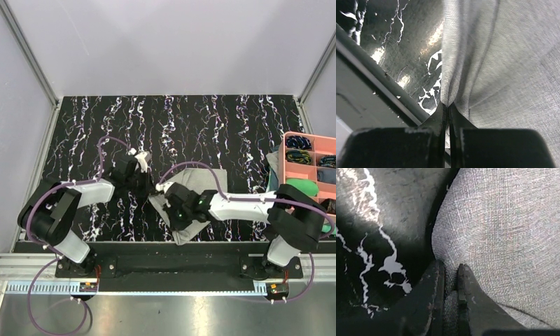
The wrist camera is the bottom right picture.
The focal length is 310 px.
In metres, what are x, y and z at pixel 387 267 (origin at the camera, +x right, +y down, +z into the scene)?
(-0.027, 0.007, 0.142)

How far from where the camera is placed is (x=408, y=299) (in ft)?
0.330

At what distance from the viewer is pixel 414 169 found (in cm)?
13.5

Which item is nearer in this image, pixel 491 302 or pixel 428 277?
pixel 491 302

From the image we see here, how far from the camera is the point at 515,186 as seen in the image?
0.150m

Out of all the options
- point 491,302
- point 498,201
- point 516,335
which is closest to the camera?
point 516,335

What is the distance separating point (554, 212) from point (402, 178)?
88mm

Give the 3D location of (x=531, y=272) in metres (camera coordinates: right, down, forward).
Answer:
(0.046, 0.011, 0.169)

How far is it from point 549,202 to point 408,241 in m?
0.079

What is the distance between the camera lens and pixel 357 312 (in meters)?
0.141

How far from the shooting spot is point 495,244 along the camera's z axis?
15.4 cm

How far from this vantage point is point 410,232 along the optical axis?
14.3cm

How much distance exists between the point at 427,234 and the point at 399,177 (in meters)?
0.030

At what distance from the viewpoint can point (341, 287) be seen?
134 millimetres

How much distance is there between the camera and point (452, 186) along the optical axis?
0.142 metres

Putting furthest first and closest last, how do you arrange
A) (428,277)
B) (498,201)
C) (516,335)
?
1. (498,201)
2. (428,277)
3. (516,335)

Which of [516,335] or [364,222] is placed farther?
[364,222]

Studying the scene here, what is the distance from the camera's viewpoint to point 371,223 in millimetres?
133

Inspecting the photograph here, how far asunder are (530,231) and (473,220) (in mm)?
39

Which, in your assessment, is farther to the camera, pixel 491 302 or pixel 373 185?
pixel 373 185

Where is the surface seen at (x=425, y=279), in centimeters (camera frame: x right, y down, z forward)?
(-0.8, 1.0, 12.1)

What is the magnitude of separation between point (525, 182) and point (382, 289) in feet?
0.283

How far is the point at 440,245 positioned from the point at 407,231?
0.052ft
